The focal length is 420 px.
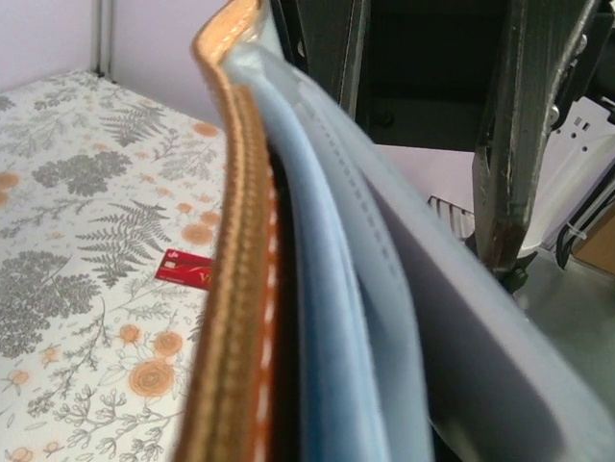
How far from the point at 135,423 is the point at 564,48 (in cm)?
41.4

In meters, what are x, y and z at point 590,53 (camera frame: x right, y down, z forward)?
(0.090, -0.057, 0.124)

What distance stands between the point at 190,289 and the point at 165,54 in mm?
547

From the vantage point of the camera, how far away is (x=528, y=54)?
85 mm

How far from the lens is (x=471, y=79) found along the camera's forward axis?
129 millimetres

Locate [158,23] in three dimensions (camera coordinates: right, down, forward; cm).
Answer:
(-28.0, -39.0, 80.6)

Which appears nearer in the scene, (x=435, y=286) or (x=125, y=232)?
(x=435, y=286)

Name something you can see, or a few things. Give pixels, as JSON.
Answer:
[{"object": "holder", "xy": [233, 289]}]

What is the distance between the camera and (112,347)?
1.390ft

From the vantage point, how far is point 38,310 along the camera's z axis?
0.431 m

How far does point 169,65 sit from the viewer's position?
2.775 ft

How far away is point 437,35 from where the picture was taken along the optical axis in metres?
0.121

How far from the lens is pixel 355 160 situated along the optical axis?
64 mm

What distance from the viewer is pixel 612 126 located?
0.397 meters

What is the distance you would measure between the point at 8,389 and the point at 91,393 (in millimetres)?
62

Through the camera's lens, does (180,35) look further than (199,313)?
Yes

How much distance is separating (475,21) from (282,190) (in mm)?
91
